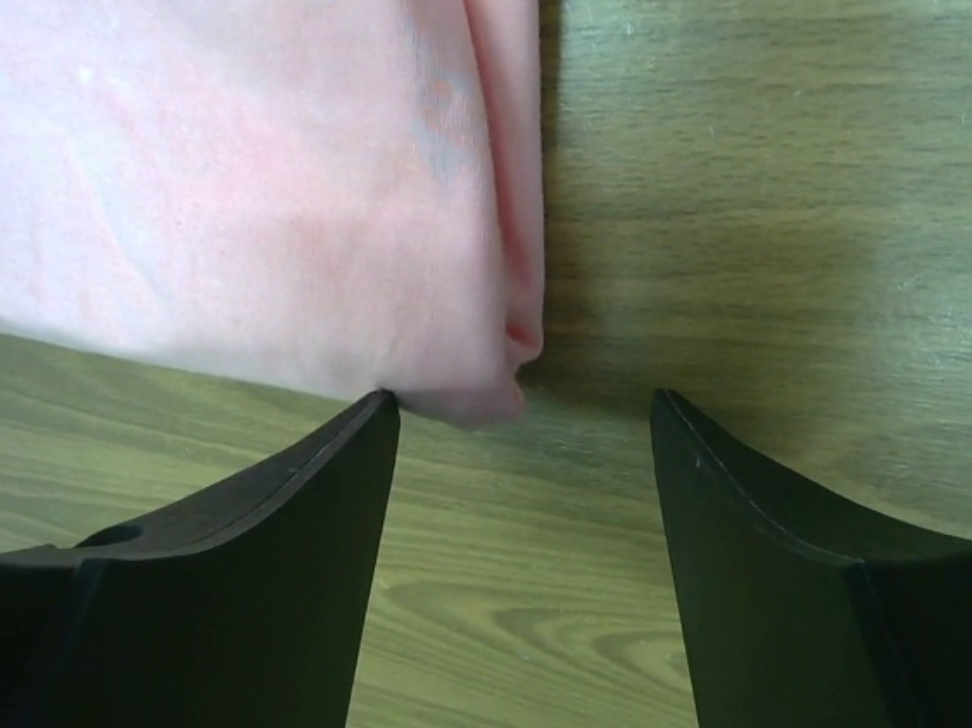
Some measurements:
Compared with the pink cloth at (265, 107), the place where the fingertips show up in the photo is lower.
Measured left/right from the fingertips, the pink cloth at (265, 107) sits 50 mm left.
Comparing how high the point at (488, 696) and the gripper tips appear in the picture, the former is lower.
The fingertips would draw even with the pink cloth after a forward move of 38 mm.
